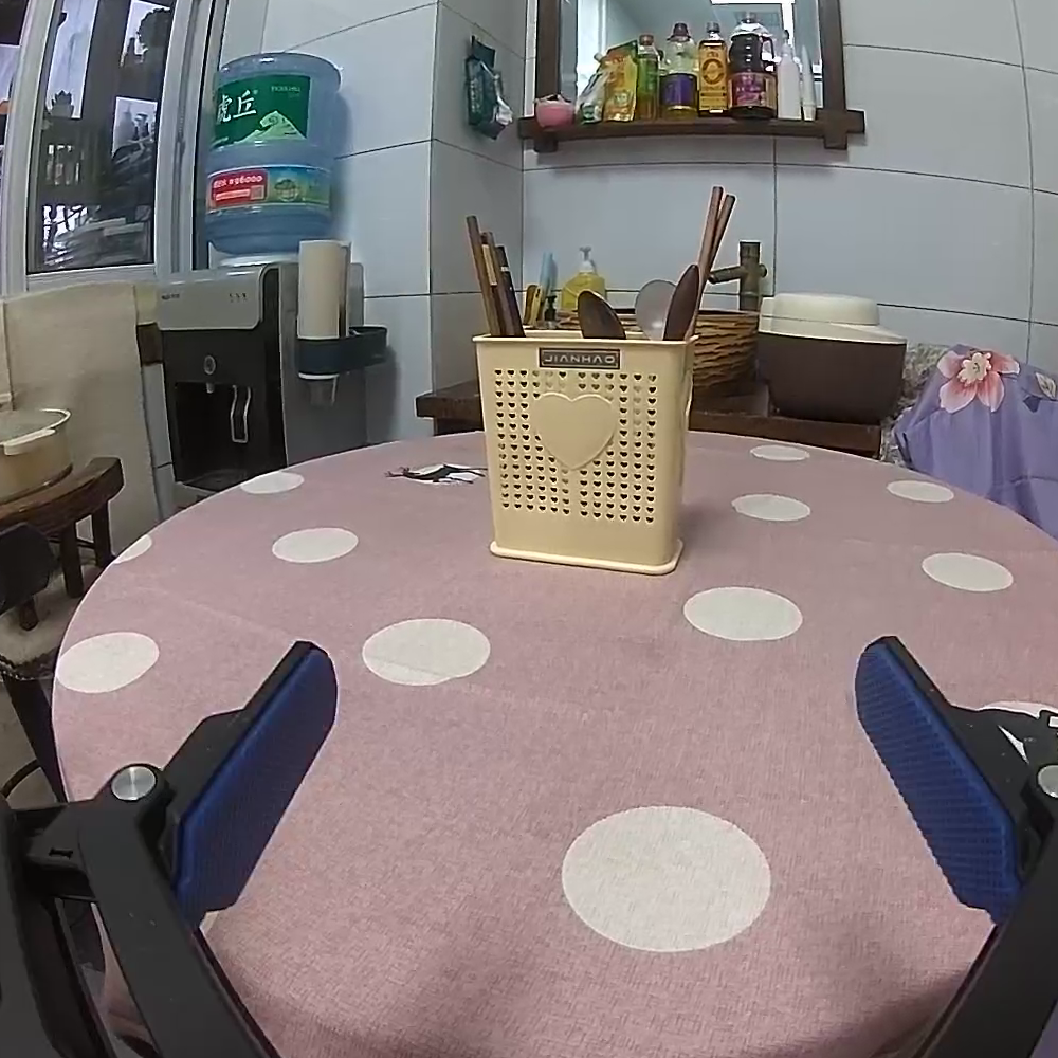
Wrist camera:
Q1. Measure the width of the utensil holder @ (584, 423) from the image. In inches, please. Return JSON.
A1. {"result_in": 5.3}

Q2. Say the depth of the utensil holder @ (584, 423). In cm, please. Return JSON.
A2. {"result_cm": 41.5}

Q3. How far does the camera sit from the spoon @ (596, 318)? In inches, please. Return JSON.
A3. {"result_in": 17.5}

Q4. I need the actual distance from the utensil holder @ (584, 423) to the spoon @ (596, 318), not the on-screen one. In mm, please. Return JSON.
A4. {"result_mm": 81}

